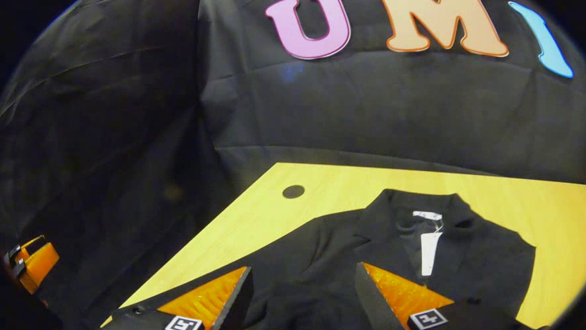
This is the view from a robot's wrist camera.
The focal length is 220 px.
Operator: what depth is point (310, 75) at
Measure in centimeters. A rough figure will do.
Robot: 65 cm.
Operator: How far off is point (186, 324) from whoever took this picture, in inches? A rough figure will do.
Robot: 2 in.
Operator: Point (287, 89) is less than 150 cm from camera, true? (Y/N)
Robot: Y.
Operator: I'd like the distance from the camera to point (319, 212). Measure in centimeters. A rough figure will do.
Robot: 42 cm.
